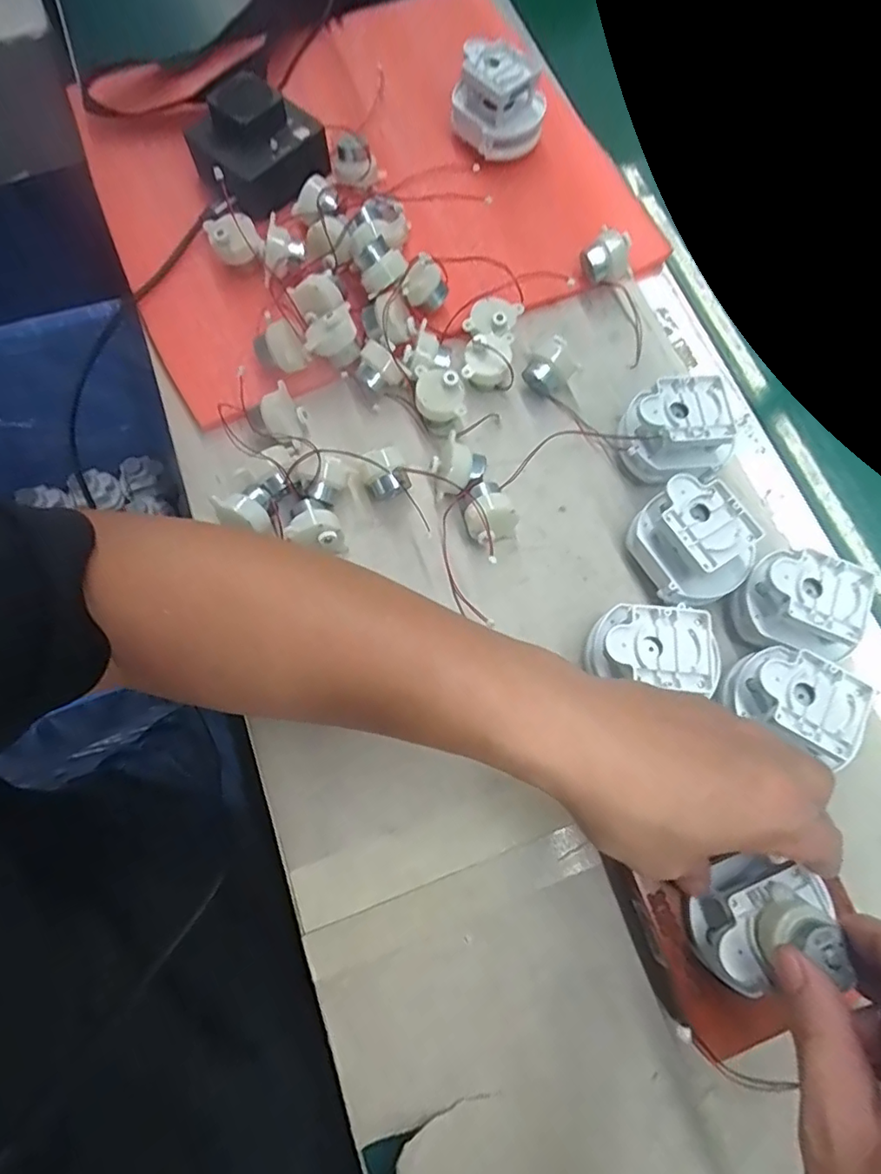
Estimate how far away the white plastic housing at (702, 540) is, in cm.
33.8
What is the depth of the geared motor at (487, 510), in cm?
34.8
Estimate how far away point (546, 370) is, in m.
0.370
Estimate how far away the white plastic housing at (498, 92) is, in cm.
42.6
